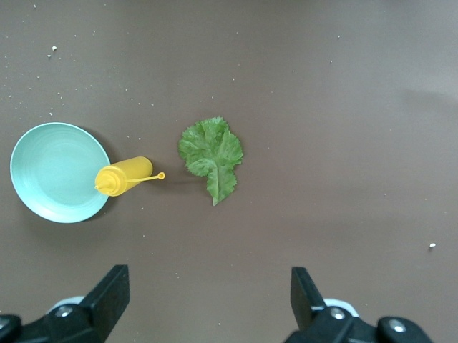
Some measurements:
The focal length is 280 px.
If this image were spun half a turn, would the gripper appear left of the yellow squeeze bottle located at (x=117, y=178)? Yes
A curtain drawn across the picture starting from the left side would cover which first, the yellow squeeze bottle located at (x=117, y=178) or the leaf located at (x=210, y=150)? The yellow squeeze bottle
